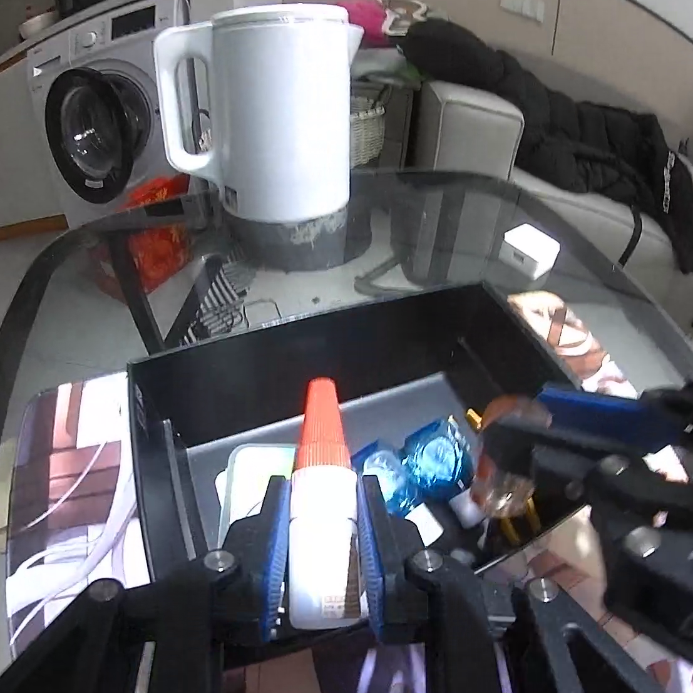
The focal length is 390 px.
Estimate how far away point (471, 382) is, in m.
0.212
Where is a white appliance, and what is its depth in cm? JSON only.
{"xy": [276, 62], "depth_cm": 24.1}
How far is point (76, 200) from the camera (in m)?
1.029
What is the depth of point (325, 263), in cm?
32.1
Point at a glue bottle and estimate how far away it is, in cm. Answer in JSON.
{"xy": [325, 484], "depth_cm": 11.2}
